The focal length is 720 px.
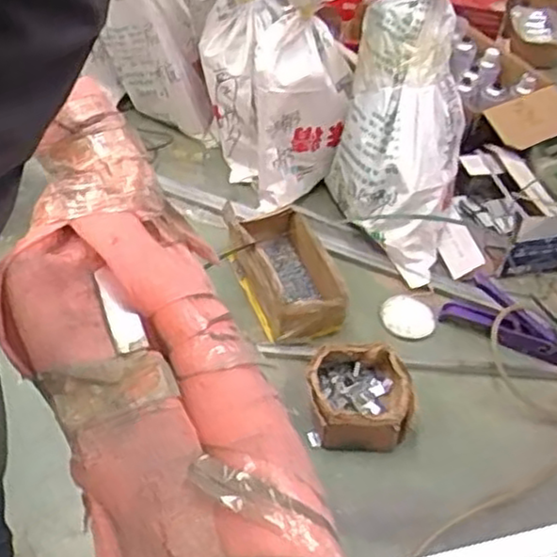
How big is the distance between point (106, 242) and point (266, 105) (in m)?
1.021

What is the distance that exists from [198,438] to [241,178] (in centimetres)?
123.2

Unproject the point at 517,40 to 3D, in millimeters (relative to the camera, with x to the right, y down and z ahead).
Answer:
(691, -690, 2114)

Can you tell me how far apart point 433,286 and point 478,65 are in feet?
2.213

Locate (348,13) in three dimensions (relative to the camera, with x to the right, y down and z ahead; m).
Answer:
(0.199, -0.756, 2.033)

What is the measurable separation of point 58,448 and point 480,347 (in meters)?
0.834

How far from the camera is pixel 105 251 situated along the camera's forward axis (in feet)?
2.151

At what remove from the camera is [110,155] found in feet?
2.380

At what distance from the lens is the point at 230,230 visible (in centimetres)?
155.9

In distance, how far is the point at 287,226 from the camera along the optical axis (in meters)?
1.633

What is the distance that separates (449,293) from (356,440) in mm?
416

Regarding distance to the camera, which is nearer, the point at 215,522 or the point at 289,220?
the point at 215,522

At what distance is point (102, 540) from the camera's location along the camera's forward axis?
0.551 meters

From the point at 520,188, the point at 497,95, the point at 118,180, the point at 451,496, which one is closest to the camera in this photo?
the point at 118,180

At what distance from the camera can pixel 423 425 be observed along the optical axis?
1337 millimetres

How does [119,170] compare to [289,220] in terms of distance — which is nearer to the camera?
[119,170]

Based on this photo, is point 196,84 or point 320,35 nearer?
point 320,35

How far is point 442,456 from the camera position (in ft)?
4.292

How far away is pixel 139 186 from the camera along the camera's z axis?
2.407ft

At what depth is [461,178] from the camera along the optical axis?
1.751 meters

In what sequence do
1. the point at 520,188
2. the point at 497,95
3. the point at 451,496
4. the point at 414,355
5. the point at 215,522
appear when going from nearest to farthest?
the point at 215,522
the point at 451,496
the point at 414,355
the point at 520,188
the point at 497,95

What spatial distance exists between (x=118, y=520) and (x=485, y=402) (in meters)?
0.978

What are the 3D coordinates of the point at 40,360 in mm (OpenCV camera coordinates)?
(-206, 72, 611)
